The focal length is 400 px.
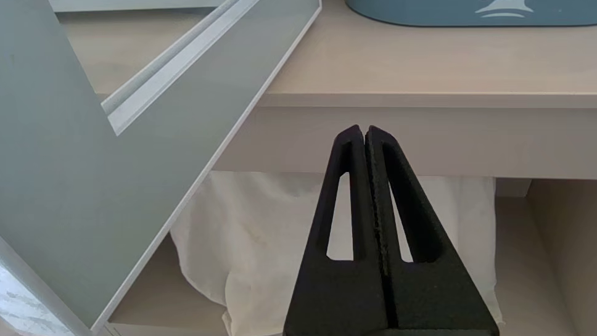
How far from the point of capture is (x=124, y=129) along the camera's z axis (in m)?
0.176

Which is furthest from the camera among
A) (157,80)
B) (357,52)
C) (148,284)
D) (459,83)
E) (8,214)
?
(148,284)

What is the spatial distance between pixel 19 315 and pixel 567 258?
2.524 ft

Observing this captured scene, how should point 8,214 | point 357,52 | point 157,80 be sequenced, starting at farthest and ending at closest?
point 357,52
point 157,80
point 8,214

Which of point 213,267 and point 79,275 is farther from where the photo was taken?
point 213,267

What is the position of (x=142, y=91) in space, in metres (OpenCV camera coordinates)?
(-0.073, -0.036, 0.195)

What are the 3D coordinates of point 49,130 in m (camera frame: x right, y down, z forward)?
(-0.084, -0.013, 0.143)

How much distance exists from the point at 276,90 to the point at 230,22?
9.3cm

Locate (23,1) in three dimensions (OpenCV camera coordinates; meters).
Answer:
(-0.085, -0.052, 0.131)

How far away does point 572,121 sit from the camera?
32.5cm

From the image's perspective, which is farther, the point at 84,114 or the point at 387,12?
the point at 387,12

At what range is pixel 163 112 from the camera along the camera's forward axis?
0.652ft

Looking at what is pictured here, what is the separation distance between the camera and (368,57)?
1.242ft

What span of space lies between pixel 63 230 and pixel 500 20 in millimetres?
420

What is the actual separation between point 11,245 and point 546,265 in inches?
32.29

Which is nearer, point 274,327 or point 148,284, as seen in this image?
point 274,327

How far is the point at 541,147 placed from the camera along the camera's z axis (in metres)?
0.351

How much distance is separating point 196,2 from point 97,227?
37.0cm

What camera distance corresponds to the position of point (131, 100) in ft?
0.616

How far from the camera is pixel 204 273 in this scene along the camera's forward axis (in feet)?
2.349

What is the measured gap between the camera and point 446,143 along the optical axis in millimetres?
361

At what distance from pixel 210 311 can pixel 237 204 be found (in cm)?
24.9

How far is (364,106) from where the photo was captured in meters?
0.343
